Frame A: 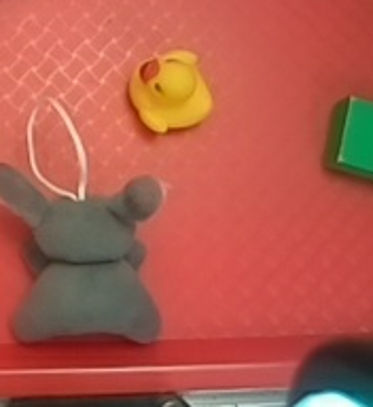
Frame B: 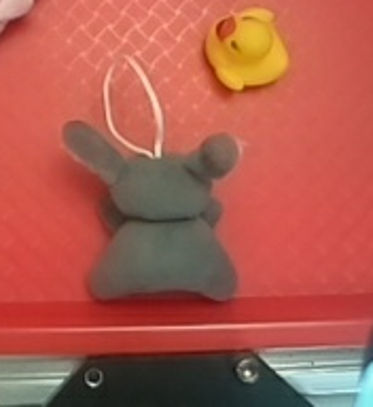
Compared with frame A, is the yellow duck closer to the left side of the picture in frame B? No.
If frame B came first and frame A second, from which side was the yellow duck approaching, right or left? Right.
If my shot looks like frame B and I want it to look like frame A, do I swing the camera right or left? Right.
